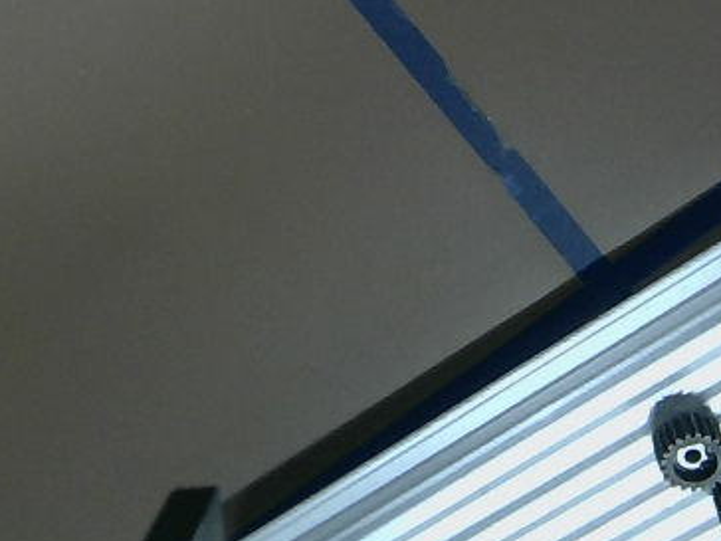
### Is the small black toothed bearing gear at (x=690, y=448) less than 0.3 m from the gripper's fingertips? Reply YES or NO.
YES

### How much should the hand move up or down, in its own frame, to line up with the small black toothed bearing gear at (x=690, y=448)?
down by 0.037 m

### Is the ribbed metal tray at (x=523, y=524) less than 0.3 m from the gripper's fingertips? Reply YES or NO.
YES

